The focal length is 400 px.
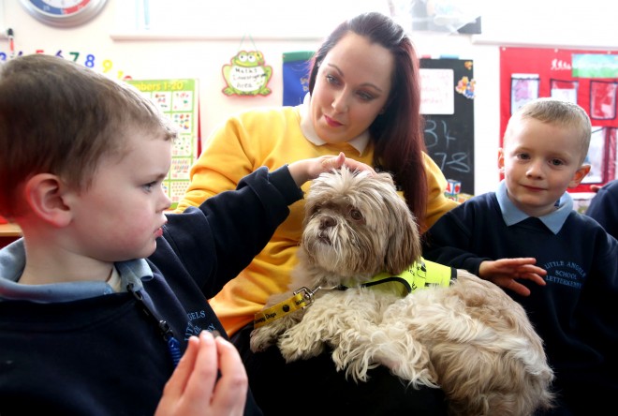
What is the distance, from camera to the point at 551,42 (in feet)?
8.96

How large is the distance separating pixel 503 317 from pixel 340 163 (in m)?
0.71

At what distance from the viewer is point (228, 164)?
1.57m

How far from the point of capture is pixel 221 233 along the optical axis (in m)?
1.24

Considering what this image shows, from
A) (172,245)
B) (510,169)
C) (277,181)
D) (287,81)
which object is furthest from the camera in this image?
(287,81)

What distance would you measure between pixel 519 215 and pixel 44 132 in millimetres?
1665

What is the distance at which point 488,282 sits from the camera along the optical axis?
4.58 feet

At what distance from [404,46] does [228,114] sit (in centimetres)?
142

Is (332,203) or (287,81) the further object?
(287,81)

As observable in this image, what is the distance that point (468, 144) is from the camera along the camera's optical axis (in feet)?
9.08

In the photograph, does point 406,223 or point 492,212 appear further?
point 492,212

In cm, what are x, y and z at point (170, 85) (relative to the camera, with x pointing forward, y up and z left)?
(262, 79, 90)

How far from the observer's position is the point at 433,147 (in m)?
2.75

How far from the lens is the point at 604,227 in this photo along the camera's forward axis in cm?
201

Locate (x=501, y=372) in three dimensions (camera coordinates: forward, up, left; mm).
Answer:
(1097, -446, -523)

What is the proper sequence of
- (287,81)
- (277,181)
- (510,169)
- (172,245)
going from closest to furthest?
(172,245) → (277,181) → (510,169) → (287,81)

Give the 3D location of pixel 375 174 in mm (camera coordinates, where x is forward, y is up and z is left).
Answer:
(1386, 114, -227)

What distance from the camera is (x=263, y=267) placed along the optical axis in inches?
61.0

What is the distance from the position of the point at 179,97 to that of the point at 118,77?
413 millimetres

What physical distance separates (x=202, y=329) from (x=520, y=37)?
282 centimetres

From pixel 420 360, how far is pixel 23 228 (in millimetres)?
1007

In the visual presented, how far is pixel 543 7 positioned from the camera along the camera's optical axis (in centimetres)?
295
